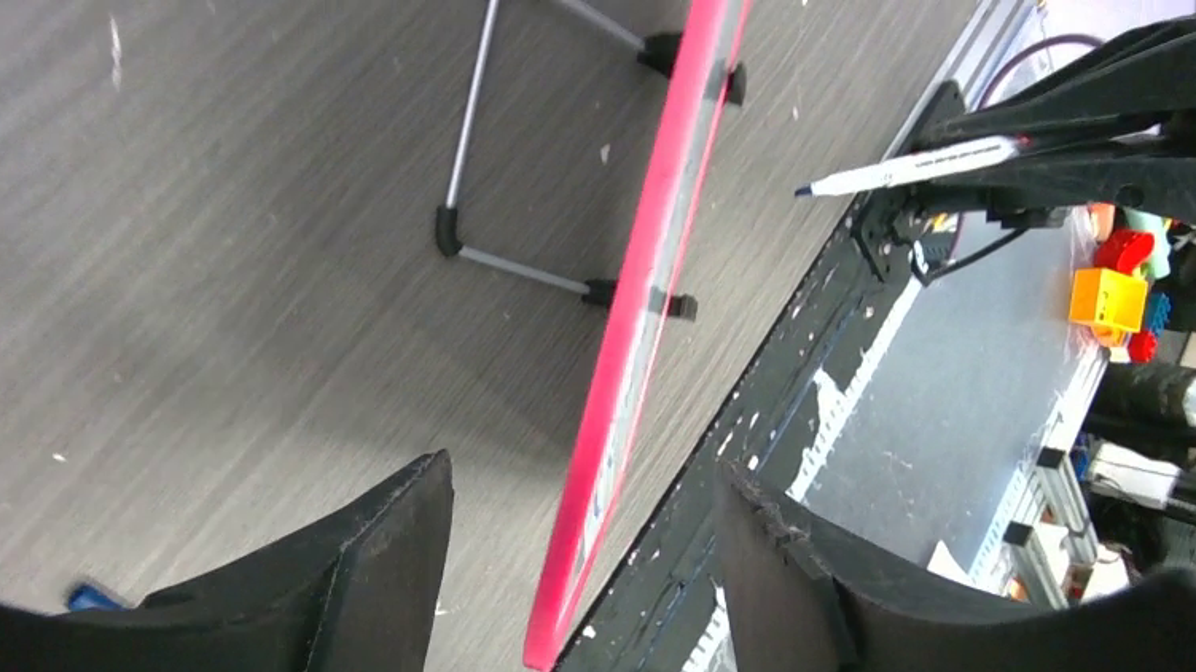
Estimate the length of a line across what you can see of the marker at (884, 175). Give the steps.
Actual size ≈ 8.4 cm
Endpoints: (795, 195), (1024, 144)
Size in the image = sqrt((1024 - 795)^2 + (195 - 144)^2) = 235 px
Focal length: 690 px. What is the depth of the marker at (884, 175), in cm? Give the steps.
Depth = focal length * actual size / size in the image = 690 * 8.4 / 235 = 24.7 cm
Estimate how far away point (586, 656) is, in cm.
44.9
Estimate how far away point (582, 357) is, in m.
0.417
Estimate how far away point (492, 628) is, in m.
0.404
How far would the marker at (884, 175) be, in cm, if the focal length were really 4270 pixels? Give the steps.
Depth = focal length * actual size / size in the image = 4270 * 8.4 / 235 = 152.6 cm
